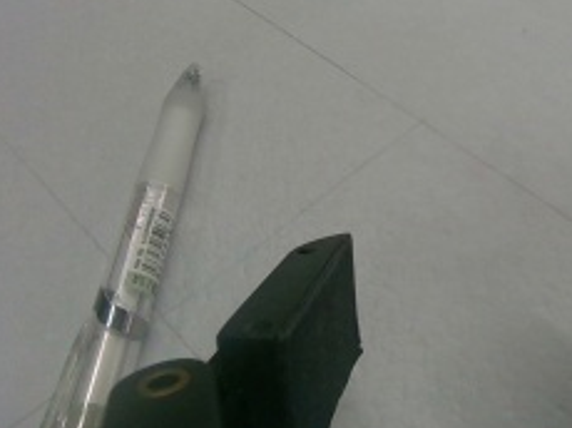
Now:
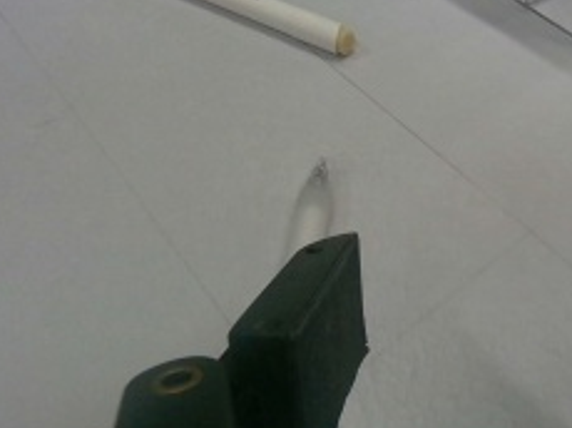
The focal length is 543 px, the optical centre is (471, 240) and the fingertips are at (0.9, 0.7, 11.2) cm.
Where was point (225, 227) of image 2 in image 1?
[85, 140]
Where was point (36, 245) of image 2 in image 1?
out of view
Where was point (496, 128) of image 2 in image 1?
[385, 28]
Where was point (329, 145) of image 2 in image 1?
[209, 59]
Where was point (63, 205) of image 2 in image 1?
out of view
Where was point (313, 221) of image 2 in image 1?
[181, 122]
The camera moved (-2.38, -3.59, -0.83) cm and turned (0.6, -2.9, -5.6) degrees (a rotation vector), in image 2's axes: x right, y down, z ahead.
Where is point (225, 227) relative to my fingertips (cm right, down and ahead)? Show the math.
In image 1: (85, 140)
Lens distortion: small
Without the rotation = (85, 140) rotated by (-0.6, 2.9, 5.6) degrees = (136, 115)
Disparity in y = 115 − 227 = -112 px
Pixels from centre = 115 − 240 = -125 px
Depth = (focal length × move down − pixels from centre × move ahead) ÷ disparity = (543 × (-3.59) − (-125) × (-0.83)) ÷ (-112) = (-1949.37 − 103.75) ÷ (-112) = -2053.12 ÷ (-112) = 18.3 cm
Right of the camera = (x − centre x) × depth ÷ focal length = (225 − 471) × 18.3 ÷ 543 = -8.3 cm
Down from the camera = (y − centre y) × depth ÷ focal length = (227 − 240) × 18.3 ÷ 543 = -0.4 cm
From the fingertips = (right, down, depth) − fingertips = (-8.3, -0.4, 18.3) − (0.9, 0.7, 11.2) = (-9.2, -1.1, 7.1) cm
Between the fingers? no
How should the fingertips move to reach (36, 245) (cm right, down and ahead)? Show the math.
In image 1: out of view, so can't triangulate
Depth by eye ≈ 17.6 cm
Right of the camera ≈ -14.3 cm
Down from the camera ≈ 0.2 cm
From the fingertips = (right, down, depth) − fingertips = (-14.3, 0.2, 17.6) − (0.9, 0.7, 11.2) = (-15.2, -0.5, 6.4) cm
Between the fingers? no
